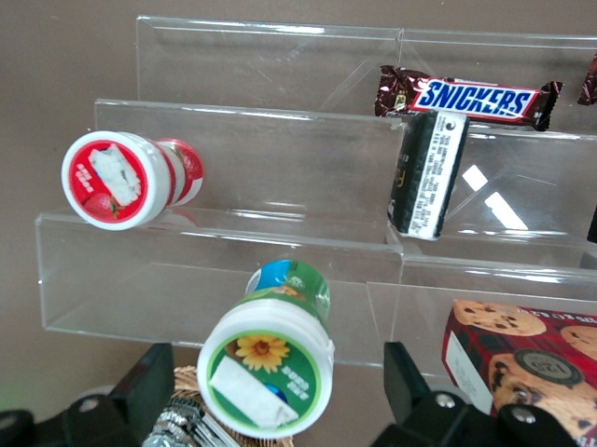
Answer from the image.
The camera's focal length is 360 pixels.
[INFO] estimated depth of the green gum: 0.14 m
